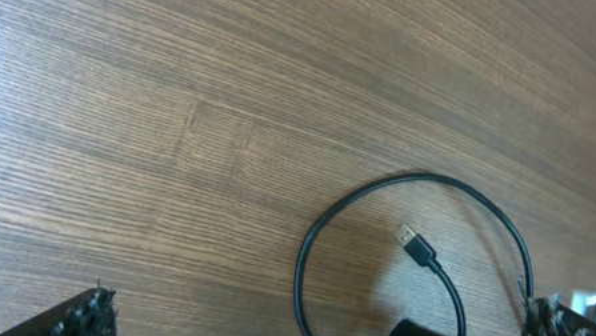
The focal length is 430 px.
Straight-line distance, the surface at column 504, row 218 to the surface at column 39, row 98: 13.6 in.
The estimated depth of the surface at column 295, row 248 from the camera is 11.4 in.
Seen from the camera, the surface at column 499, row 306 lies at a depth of 14.2 in.
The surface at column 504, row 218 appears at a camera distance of 14.1 in.
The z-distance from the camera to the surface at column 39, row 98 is 9.3 in.
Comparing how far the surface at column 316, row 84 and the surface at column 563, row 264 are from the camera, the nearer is the surface at column 316, row 84.
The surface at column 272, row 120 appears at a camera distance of 11.2 in.
